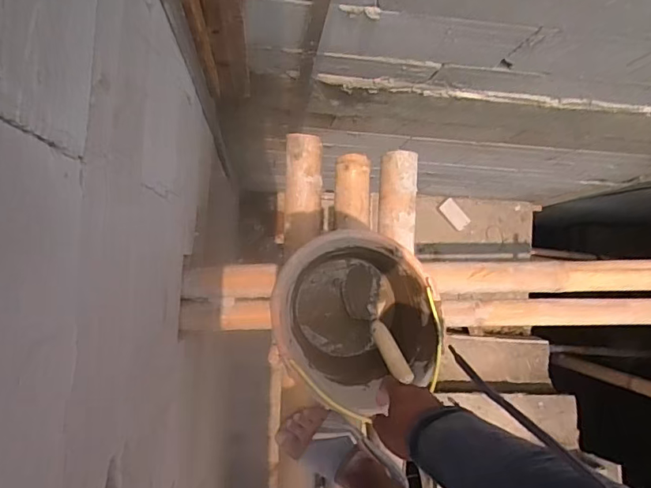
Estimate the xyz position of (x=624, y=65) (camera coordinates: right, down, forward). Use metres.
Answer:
(0.655, -0.392, 1.108)

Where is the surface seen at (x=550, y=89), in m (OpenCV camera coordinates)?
(0.559, -0.384, 1.259)

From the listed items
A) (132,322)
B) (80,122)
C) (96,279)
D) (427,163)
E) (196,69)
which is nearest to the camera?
(80,122)

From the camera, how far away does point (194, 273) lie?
3.797ft

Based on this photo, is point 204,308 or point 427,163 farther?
point 427,163

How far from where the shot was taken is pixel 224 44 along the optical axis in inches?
42.32

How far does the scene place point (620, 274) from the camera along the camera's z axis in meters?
1.29

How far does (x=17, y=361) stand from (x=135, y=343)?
13.88 inches

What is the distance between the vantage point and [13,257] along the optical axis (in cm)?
32.5

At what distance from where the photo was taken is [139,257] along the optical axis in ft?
2.20

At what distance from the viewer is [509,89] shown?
4.170 ft

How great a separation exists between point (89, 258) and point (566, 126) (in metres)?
1.57

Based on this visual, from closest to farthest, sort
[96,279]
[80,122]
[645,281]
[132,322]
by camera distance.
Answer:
[80,122] → [96,279] → [132,322] → [645,281]

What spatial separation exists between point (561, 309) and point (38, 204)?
1.21 metres

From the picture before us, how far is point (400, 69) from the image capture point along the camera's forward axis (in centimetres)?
119.0

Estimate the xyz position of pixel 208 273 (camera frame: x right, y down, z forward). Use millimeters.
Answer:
(-270, 68, 1165)

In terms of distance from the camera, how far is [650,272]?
4.261 feet

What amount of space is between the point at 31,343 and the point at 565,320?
119.9 cm

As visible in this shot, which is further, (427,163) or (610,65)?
(427,163)

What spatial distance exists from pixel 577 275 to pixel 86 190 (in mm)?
1164

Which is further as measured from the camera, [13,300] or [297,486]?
[297,486]

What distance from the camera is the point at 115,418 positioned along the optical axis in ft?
2.03

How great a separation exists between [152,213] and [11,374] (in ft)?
1.39
